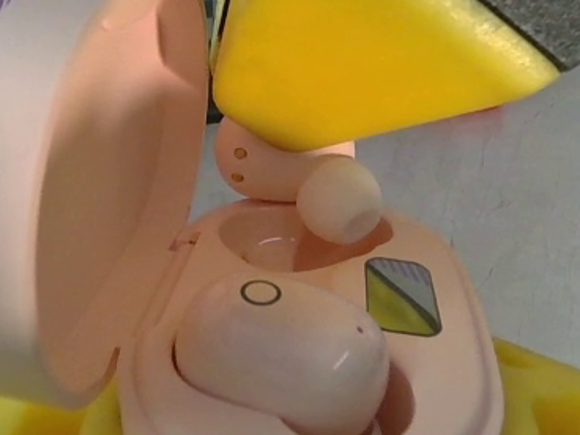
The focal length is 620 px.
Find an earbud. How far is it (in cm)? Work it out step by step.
Location: (273, 344)
Edges: (187, 307), (383, 394)
Span in the image = sqrt((383 - 187)^2 + (394 - 307)^2) = 214 px
Real span: about 2.2 cm
Depth = focal length * real span / span in the image = 620 * 2.2 / 214 = 6.4 cm
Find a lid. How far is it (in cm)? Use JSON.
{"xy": [24, 241], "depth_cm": 5.2}
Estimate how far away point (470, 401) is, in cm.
6.1
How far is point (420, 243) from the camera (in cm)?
8.9
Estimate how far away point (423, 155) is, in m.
0.426
